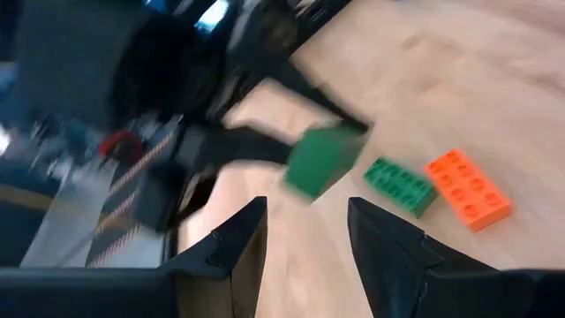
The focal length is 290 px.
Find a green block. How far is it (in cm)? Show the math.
Pixel: (407, 186)
Endpoints: (372, 165), (430, 204)
Size in pixels = sqrt((430 - 372)**2 + (204 - 165)**2) = 70 px
Physical size ~ 6.4 cm
Distance from the camera = focal length * physical size / size in pixels = 290 * 6.4 / 70 = 26.5 cm
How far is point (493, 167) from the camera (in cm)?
23.8
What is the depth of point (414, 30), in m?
0.382
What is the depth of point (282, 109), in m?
0.487
